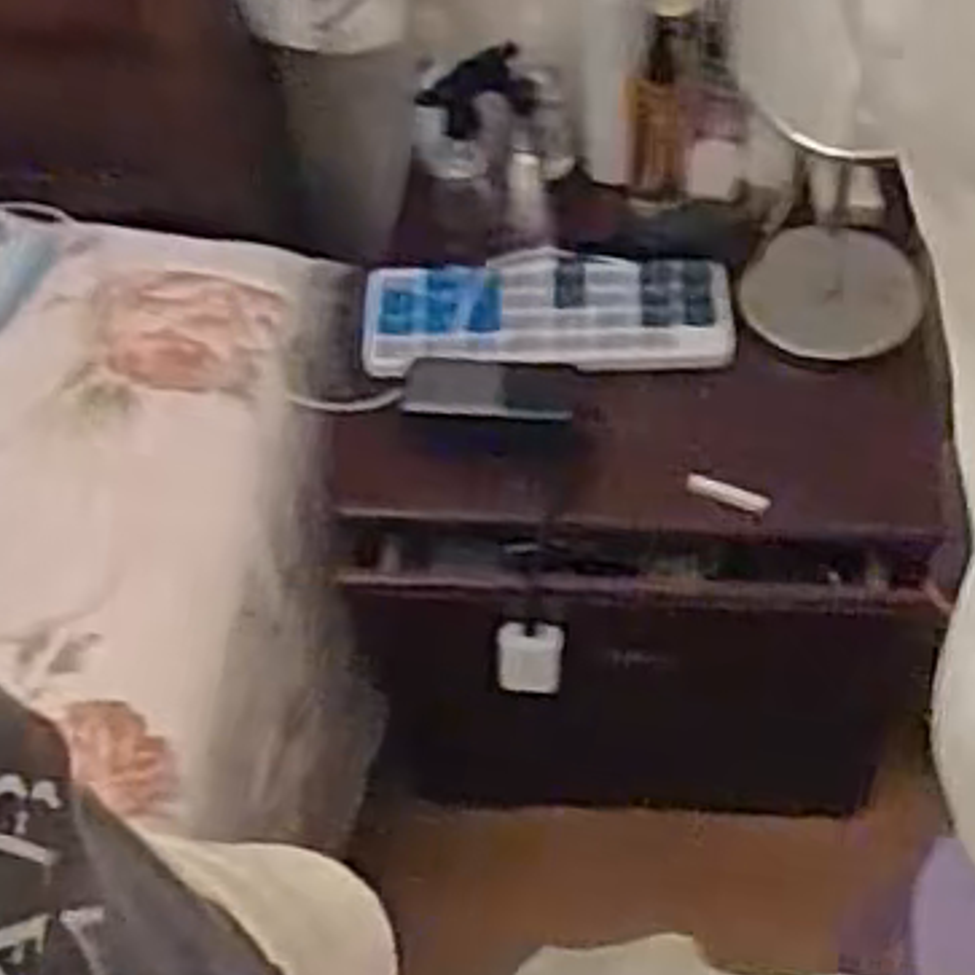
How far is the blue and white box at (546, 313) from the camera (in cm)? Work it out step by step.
Edges: (359, 318), (733, 308)
Real size ~ 29.8 cm
Apparent size = sqrt((733 - 359)**2 + (318 - 308)**2) = 374 px
Focal length ~ 1550 px
Distance = focal length * real size / apparent size = 1550 * 29.8 / 374 = 123.5 cm
